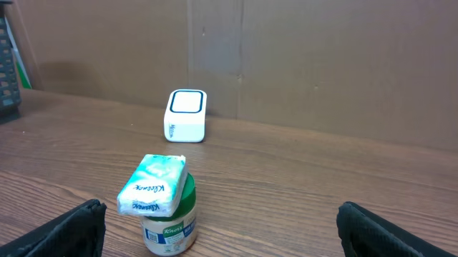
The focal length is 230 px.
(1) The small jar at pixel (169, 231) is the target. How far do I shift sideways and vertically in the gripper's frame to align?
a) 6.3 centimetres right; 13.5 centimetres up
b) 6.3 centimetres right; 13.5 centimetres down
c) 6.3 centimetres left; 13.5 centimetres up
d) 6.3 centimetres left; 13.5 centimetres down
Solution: d)
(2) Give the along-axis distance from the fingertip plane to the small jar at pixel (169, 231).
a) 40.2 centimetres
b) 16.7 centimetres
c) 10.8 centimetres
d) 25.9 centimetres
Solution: c)
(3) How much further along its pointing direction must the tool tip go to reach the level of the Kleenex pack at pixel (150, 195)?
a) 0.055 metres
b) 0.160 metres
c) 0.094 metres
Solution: c)
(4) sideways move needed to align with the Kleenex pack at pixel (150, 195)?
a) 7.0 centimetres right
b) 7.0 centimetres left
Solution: b)
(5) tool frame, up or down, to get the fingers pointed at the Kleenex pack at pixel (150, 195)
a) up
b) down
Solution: b)
